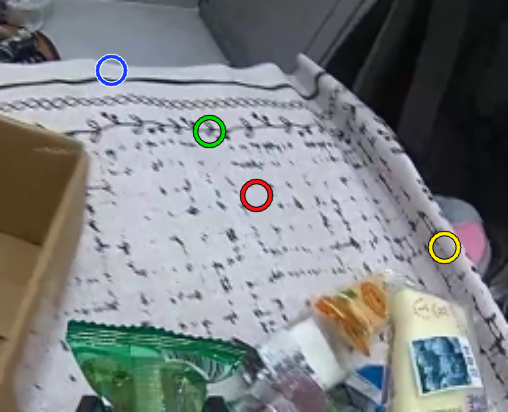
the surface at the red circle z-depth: 449 mm
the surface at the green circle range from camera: 474 mm
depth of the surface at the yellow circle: 462 mm
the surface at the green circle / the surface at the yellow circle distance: 226 mm
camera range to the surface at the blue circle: 474 mm
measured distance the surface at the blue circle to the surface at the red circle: 172 mm
